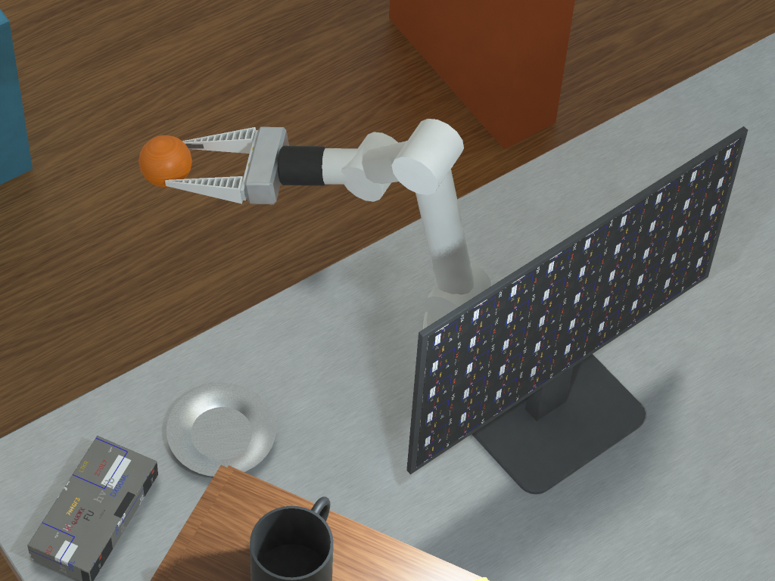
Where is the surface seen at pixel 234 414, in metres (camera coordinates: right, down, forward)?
(-0.213, 0.173, 3.059)

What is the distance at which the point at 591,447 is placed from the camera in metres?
3.043

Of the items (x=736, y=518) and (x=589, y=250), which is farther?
(x=736, y=518)

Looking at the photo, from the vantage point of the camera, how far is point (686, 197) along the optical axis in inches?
111.37

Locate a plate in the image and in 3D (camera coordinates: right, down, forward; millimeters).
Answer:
[221, 428], at (-230, 191, 3045)

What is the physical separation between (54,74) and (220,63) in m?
0.335

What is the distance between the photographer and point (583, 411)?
307.6cm

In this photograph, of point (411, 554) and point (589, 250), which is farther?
point (589, 250)

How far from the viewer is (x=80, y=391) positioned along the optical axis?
400.6 centimetres

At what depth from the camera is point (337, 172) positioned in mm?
3127

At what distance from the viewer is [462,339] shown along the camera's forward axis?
268.7cm

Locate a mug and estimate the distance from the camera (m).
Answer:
(293, 545), 2.394 m

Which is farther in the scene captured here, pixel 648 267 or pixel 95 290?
pixel 95 290

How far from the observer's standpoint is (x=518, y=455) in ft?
9.945

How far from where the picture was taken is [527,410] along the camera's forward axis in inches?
120.90

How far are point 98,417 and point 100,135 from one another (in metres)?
1.390

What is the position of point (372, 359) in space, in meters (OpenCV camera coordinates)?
(-0.021, 0.098, 3.124)

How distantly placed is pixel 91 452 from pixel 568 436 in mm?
654

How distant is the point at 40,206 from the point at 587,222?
4.484ft
